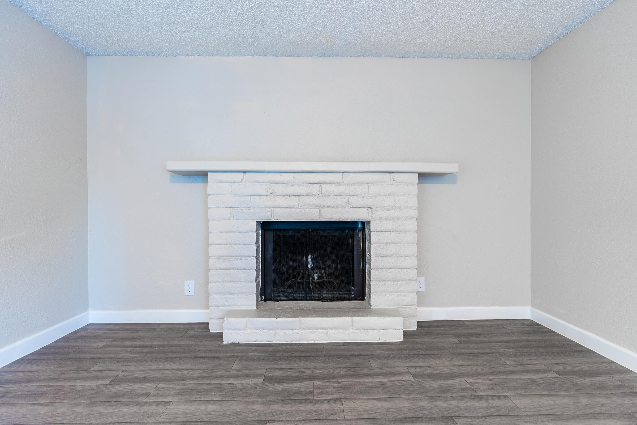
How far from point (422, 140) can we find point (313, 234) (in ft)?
3.74

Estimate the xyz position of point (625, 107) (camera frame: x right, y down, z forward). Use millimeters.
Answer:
(1720, -586, 1785)

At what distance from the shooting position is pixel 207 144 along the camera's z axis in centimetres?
248

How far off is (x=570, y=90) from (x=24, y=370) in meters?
3.76

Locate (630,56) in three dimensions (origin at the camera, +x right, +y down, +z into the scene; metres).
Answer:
(1.71, -0.85, 1.75)

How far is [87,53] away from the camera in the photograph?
7.99 ft

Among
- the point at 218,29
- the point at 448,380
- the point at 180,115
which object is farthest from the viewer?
the point at 180,115

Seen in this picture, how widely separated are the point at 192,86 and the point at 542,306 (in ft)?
10.4

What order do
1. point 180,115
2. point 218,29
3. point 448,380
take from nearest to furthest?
point 448,380
point 218,29
point 180,115

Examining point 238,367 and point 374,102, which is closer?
point 238,367

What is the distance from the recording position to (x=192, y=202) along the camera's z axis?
8.18 feet

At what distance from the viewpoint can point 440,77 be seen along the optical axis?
2.51 metres

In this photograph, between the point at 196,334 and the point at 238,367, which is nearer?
the point at 238,367

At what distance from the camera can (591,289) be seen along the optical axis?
2006 millimetres

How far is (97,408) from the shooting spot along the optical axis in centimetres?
142

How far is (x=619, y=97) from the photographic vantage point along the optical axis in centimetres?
182

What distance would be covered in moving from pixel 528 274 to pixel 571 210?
650mm

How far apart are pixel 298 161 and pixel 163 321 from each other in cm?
163

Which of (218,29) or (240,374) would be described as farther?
(218,29)

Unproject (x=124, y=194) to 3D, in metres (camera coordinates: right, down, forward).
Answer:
(-1.50, -0.14, 2.48)

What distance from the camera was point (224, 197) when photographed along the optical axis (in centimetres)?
232

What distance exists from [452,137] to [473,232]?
775mm

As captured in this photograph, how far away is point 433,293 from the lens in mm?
2537
